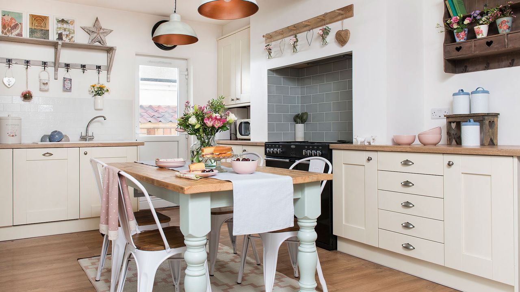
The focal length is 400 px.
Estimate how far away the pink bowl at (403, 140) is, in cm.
302.9
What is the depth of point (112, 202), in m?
1.964
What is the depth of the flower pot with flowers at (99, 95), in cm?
503.1
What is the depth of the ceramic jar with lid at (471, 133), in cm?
278.1
